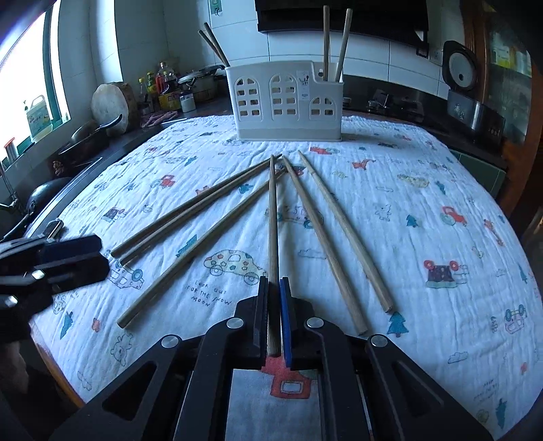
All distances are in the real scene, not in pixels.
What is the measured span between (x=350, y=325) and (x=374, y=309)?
2.0cm

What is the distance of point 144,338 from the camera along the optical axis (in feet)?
0.374

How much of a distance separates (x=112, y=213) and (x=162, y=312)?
0.632 feet

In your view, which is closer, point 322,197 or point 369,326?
point 369,326

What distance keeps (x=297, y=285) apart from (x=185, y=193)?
0.586 ft

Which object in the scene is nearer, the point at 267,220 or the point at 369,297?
the point at 369,297

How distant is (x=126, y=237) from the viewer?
19.1 centimetres

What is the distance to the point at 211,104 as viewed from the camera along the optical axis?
0.840 metres

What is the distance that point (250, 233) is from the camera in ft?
0.589

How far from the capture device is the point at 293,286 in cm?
13.9

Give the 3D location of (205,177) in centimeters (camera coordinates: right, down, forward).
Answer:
(-8.6, -7.1, 26.2)

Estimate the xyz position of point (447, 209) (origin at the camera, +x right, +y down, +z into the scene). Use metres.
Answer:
(0.210, -0.025, 0.182)

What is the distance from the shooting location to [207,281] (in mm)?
147

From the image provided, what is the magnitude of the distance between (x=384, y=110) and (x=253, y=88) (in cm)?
64.1

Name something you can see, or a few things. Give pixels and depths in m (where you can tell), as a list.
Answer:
- holder (284, 101): 0.291 m
- chopstick (272, 220): 0.171 m
- rice cooker (468, 95)
- round chopping block (110, 107)

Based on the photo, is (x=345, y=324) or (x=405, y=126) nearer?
(x=345, y=324)

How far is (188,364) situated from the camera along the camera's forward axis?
6.2 cm

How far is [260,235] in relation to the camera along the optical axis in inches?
6.93
